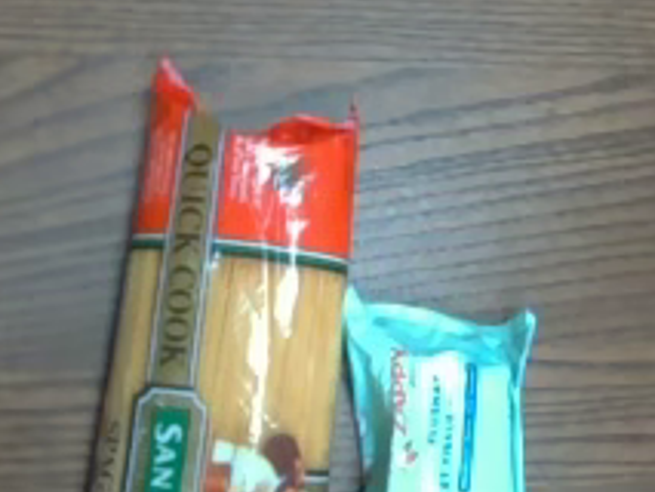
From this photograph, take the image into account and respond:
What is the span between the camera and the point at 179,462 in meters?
0.347

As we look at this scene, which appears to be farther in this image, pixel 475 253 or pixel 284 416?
pixel 475 253

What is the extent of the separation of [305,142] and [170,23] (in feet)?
0.264

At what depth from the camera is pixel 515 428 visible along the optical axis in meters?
0.368

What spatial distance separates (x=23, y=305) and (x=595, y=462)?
0.234 metres

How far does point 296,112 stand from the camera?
41.1cm

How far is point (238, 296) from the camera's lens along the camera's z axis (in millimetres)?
359

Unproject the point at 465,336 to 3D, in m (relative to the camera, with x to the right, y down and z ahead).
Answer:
(0.056, 0.036, 0.397)

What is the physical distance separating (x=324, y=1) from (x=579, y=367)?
0.187 m

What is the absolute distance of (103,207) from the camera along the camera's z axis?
39.2 centimetres

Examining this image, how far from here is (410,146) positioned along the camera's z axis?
1.366 feet

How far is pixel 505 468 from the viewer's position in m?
0.362

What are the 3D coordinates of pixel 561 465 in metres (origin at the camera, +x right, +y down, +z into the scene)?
(0.097, 0.091, 0.403)

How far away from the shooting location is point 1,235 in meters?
0.385

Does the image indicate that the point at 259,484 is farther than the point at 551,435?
No

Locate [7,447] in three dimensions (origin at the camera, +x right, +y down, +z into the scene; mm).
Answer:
(-114, 73, 373)

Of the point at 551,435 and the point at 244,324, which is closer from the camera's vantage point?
the point at 244,324

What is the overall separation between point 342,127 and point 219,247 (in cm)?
6.8

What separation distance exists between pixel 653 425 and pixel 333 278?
156 millimetres

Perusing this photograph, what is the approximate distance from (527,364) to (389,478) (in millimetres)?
87

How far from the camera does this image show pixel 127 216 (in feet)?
1.290
